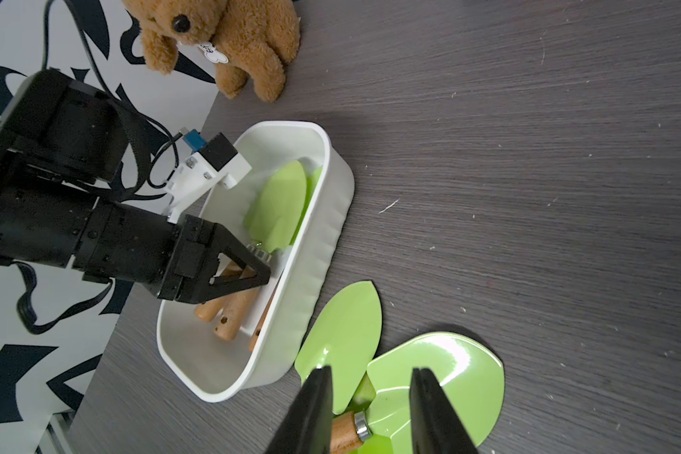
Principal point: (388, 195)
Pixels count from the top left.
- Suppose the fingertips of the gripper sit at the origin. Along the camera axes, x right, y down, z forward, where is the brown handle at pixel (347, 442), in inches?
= [-0.9, 4.4, 5.4]
